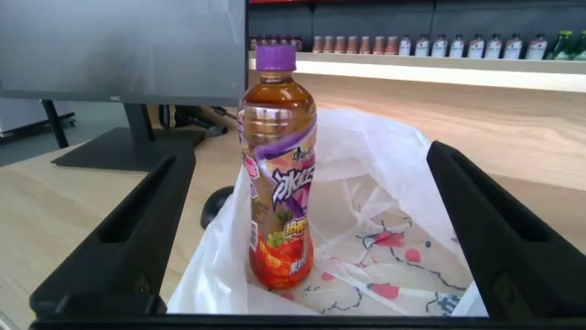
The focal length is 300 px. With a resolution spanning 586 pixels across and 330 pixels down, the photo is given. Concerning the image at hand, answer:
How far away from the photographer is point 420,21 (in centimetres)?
166.6

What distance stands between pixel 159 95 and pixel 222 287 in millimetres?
419

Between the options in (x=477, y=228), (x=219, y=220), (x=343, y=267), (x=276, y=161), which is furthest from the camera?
(x=343, y=267)

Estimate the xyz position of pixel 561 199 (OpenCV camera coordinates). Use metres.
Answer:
(0.388, 0.050, 0.424)

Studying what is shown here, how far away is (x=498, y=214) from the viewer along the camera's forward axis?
0.082m

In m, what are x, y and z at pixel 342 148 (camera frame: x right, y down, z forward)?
(0.063, -0.019, 0.364)

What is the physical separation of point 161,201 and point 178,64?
495mm

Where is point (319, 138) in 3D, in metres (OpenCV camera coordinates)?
(0.034, -0.031, 0.364)

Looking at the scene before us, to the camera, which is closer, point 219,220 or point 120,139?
point 219,220

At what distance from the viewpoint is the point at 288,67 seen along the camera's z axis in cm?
22.4

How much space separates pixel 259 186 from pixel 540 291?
0.662 ft

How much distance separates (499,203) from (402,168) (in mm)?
255

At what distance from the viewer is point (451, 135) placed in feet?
1.654

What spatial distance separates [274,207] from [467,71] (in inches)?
12.04

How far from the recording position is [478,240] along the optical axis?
88 millimetres

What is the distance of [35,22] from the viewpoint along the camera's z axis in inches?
21.59

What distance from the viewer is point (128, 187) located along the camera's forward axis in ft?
1.594

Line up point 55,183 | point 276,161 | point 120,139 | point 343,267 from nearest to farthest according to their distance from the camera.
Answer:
point 276,161 → point 343,267 → point 55,183 → point 120,139

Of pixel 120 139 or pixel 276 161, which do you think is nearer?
pixel 276 161

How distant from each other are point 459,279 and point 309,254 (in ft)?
0.508

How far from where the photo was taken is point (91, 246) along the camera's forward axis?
7.3cm

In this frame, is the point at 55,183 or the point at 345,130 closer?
the point at 345,130

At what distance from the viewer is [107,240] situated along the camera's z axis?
0.077 m
